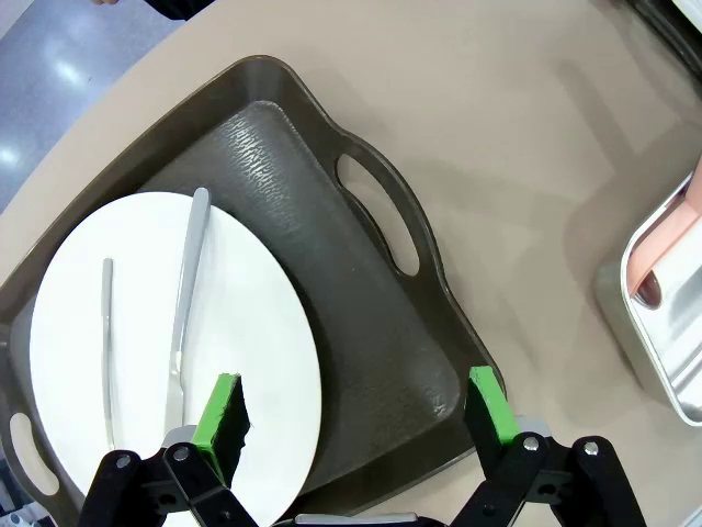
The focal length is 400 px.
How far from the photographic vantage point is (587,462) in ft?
0.269

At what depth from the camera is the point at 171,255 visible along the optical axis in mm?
248

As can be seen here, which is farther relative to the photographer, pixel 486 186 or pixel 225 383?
pixel 486 186

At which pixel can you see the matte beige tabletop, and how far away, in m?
[528,164], 0.236 m

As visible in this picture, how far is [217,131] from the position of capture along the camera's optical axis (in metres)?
0.265

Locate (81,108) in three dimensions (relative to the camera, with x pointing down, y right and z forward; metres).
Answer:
(-0.681, -1.129, 1.318)

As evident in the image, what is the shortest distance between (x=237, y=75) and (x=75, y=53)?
189.9cm

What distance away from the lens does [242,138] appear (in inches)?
10.45

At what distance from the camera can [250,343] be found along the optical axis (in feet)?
0.761

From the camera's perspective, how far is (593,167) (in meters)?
0.229

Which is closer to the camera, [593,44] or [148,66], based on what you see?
[593,44]

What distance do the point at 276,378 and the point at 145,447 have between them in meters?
0.125

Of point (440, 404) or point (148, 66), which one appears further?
point (148, 66)

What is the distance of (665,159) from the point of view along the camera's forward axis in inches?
8.67

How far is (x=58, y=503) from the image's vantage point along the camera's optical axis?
0.262 m

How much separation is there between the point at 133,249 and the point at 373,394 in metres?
0.191

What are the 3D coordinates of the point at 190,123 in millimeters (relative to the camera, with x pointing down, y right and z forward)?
(-103, -112, 254)

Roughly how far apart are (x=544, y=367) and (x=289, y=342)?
15.6 centimetres
